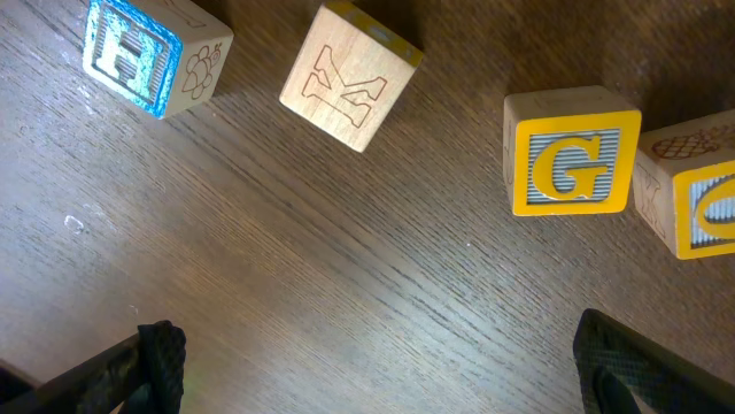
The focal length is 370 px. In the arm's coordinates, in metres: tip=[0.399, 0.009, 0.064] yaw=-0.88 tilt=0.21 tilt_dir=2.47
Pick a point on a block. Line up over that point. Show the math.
Block: pixel (356, 64)
Spot straight below the gripper: (400, 209)
Offset right in the picture ≈ -0.012 m
Offset up in the picture ≈ 0.061 m
Picture right, in the arm's axes = (cos(yaw), sin(yaw)) = (cos(-0.88), sin(-0.88)) = (0.637, -0.771)
Picture up, in the arm's axes = (-sin(yaw), cos(yaw)) = (0.771, 0.637)
Move = offset right * picture right + offset up * picture up = -0.012 * (0.637, -0.771) + 0.061 * (0.771, 0.637) = (0.039, 0.048) m
Goal = tip + move = (0.399, 0.009) + (0.039, 0.048) = (0.438, 0.057) m
Distance to move = sqrt(0.039^2 + 0.048^2) = 0.062 m
Lined up to begin with (within 0.02 m)? 0.062 >= 0.02, so no
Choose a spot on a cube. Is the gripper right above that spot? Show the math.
Cube: pixel (572, 127)
Spot straight below the gripper: (400, 209)
Offset right in the picture ≈ 0.048 m
Offset up in the picture ≈ 0.047 m
Picture right, in the arm's axes = (cos(yaw), sin(yaw)) = (cos(-0.88), sin(-0.88)) = (0.637, -0.771)
Picture up, in the arm's axes = (-sin(yaw), cos(yaw)) = (0.771, 0.637)
Move = offset right * picture right + offset up * picture up = 0.048 * (0.637, -0.771) + 0.047 * (0.771, 0.637) = (0.067, -0.007) m
Goal = tip + move = (0.399, 0.009) + (0.067, -0.007) = (0.466, 0.002) m
Distance to move = sqrt(0.067^2 + (-0.007)^2) = 0.067 m
Lined up (within 0.02 m)? 0.067 >= 0.02, so no
